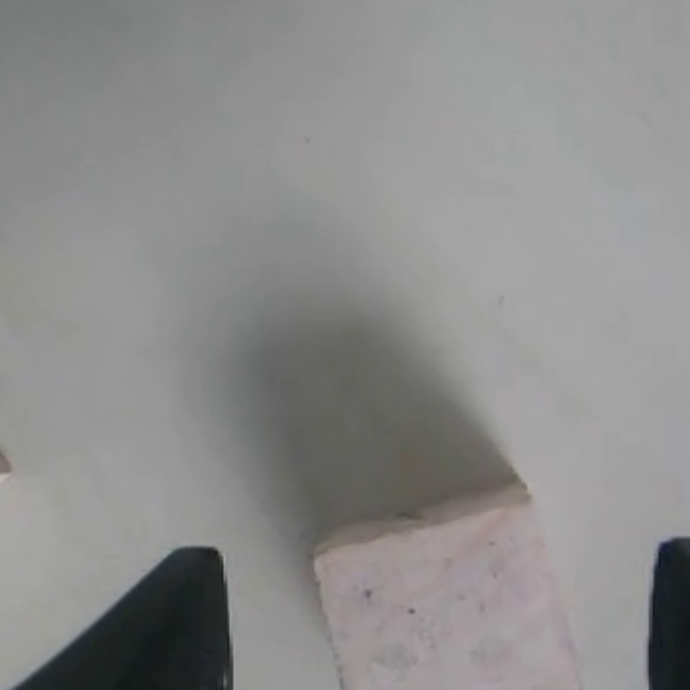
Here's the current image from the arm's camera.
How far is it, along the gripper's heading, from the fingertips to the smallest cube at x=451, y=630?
Roughly 1.4 in ahead of the tips.

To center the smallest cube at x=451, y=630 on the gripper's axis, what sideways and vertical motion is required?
You'd move 0.1 in right and 1.1 in down.

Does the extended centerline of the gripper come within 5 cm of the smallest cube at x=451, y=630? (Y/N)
Y

